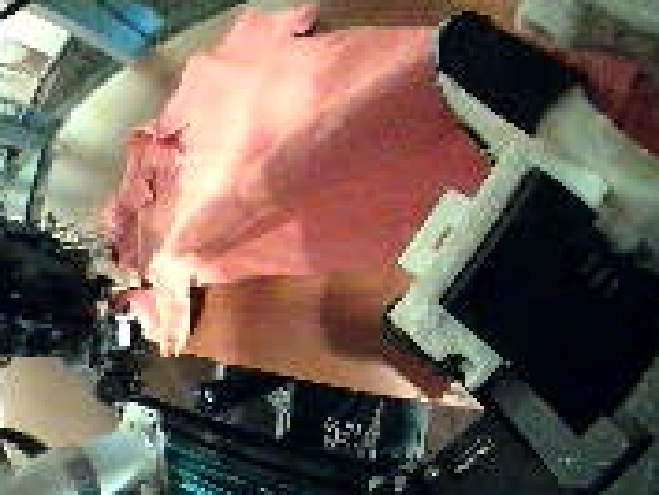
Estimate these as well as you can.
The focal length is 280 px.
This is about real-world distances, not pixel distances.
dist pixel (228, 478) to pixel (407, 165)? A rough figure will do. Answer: I get 46 centimeters.
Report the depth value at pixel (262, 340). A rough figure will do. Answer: Approximately 27 centimeters.
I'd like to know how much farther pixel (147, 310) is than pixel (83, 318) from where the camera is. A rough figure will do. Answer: 7 centimeters farther.
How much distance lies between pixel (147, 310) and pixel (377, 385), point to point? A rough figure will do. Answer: roughly 27 centimeters
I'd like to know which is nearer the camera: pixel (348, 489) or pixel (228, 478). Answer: Pixel (348, 489) is the nearer one.
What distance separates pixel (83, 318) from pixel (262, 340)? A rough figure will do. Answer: 18 centimeters
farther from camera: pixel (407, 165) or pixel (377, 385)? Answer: My answer is pixel (407, 165).
